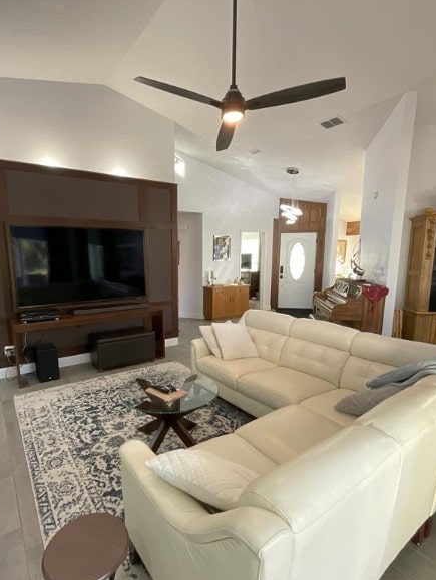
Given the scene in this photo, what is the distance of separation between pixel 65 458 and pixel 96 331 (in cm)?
228

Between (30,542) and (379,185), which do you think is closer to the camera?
(30,542)

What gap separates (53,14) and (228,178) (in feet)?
16.1

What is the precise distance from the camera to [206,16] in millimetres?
2781

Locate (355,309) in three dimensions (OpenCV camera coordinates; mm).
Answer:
(1645, 252, 3933)

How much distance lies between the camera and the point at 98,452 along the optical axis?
7.26 ft

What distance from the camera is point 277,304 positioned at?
867 cm

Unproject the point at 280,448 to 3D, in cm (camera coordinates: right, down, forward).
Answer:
(33, 87, 167)

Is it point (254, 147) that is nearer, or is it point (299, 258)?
point (254, 147)

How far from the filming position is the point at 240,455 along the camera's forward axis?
1.62 meters

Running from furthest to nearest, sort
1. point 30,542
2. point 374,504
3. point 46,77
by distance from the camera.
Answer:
point 46,77, point 30,542, point 374,504

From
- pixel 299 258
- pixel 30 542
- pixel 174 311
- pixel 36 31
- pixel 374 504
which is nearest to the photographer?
pixel 374 504

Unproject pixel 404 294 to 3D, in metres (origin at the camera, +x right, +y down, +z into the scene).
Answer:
(2.62, 0.08, 4.67)

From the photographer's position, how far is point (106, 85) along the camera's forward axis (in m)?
4.12

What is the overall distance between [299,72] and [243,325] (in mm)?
2564

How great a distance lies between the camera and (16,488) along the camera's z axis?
186cm

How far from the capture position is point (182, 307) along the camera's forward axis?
24.1 ft

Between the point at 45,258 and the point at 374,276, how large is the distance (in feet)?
13.8

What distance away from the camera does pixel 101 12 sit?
104 inches

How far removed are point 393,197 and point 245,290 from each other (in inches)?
154

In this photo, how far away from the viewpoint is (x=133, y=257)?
4465 millimetres

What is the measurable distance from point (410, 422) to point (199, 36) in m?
3.45

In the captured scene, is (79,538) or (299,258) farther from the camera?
(299,258)
